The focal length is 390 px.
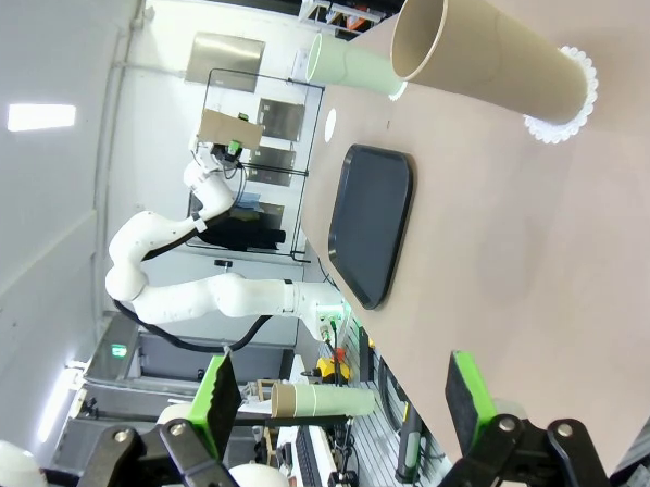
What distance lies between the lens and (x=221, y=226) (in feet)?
14.164

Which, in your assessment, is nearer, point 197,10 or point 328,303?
point 328,303

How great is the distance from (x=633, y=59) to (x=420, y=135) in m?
0.362

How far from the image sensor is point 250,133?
993 millimetres

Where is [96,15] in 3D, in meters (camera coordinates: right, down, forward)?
(-1.977, -1.974, 2.571)

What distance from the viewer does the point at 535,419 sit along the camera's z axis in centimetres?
28.8

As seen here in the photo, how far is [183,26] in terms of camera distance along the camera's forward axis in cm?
366.3

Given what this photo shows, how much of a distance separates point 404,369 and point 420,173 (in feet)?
0.923

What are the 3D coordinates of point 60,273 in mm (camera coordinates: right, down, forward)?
(-2415, 256, 3010)

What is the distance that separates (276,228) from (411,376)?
4063mm

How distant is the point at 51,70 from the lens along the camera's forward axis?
218.5cm

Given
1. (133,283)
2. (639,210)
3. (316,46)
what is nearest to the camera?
(639,210)

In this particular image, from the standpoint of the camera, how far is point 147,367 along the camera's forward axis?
4.641 metres

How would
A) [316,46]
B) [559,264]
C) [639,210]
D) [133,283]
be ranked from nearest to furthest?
[639,210] < [559,264] < [316,46] < [133,283]

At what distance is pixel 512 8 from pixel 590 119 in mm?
193

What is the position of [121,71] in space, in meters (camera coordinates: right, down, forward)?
(-2.152, -1.826, 3.484)

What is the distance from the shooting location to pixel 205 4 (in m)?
3.643

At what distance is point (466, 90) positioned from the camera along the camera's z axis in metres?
0.270

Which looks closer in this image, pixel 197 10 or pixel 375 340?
pixel 375 340

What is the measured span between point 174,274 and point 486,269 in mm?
4576

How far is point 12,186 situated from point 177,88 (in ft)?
7.555

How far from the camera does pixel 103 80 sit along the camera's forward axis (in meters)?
3.242

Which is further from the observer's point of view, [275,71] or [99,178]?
[275,71]
